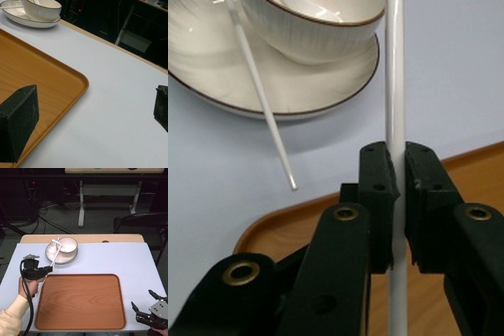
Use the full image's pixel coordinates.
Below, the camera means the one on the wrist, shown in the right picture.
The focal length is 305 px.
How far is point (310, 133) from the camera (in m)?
0.241
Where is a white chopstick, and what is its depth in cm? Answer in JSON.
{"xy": [394, 84], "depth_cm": 10.1}
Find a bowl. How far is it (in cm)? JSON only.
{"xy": [315, 27], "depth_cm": 20.4}
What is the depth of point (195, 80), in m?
0.221
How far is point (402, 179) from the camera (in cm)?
10.0
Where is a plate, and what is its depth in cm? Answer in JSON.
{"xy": [203, 69], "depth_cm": 23.3}
